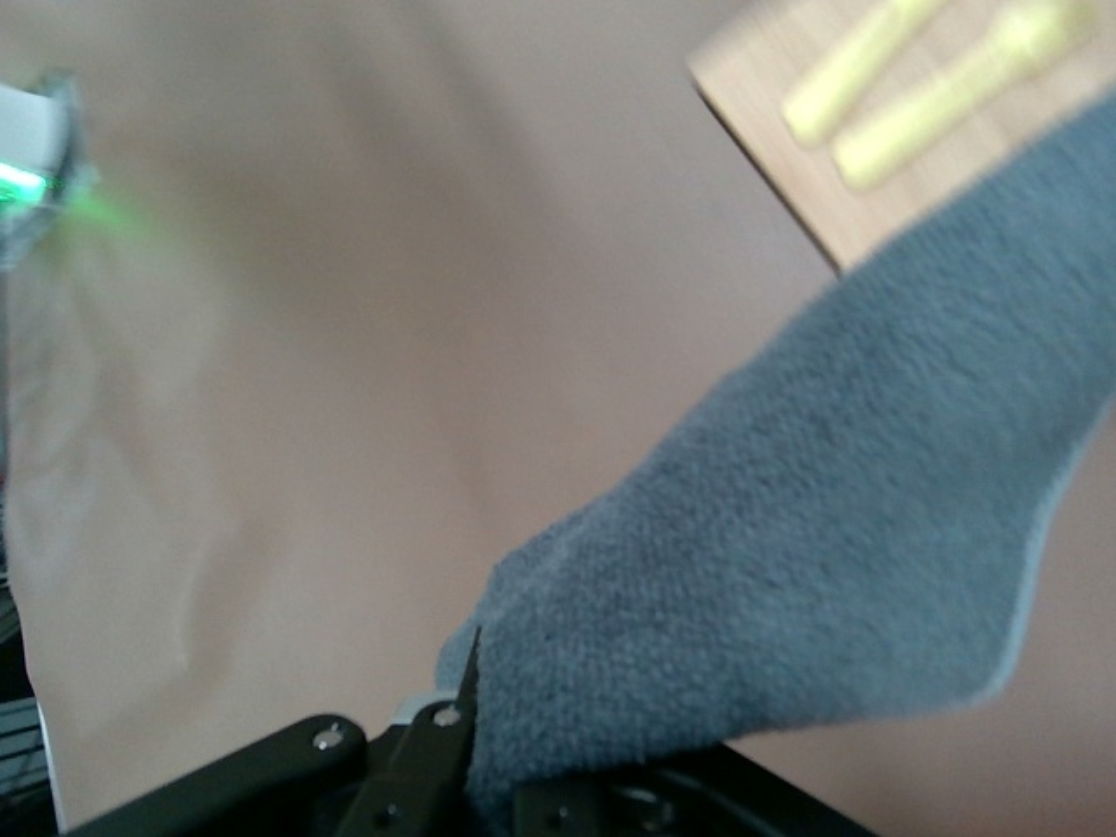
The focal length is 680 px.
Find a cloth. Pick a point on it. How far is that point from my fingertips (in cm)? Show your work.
Where the fingertips would meet: at (517, 667), depth: about 16.4 cm
Cloth: at (820, 553), depth: about 11.8 cm
Ahead = object depth - fingertip depth = 11.8 - 16.4 = -4.6 cm
Right of the fingertips: about 5.6 cm
Down from the fingertips: about -3.7 cm
Total distance = sqrt(ahead^2 + right^2 + down^2) = sqrt((-4.6)^2 + 5.6^2 + (-3.7)^2) = 8.1 cm
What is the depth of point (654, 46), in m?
0.510
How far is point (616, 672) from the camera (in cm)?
11.0
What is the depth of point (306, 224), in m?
0.634
